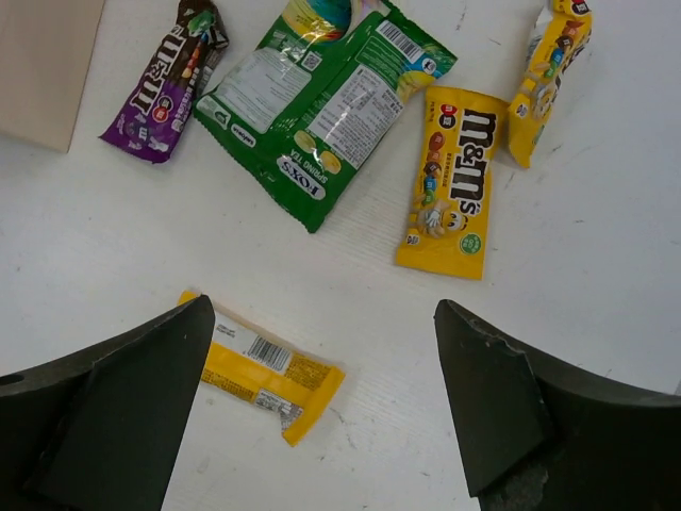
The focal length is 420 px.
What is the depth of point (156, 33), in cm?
33.5
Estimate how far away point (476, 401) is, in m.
0.107
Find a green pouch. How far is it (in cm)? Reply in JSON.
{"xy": [305, 109], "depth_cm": 30.3}
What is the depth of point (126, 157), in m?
0.334
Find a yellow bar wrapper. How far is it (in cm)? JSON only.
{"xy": [561, 34], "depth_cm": 28.2}
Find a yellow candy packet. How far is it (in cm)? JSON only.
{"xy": [445, 242], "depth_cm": 31.4}
